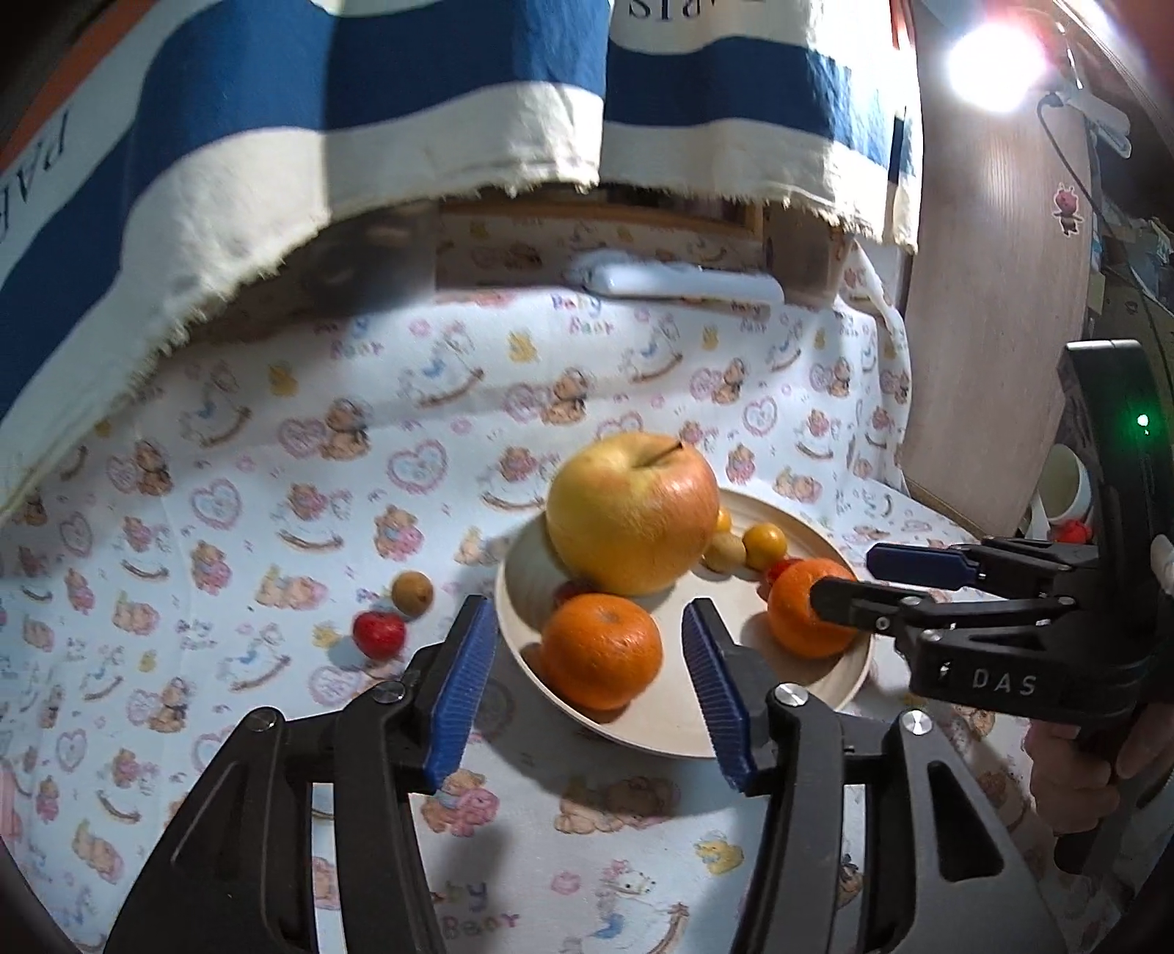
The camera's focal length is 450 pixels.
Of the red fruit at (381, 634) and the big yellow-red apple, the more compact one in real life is the red fruit.
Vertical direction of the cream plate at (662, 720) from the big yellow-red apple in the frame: down
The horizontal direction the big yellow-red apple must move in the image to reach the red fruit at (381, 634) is left.
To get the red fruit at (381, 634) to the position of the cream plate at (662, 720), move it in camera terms 5.0 inches right, 1.2 inches down and 0.6 inches back.
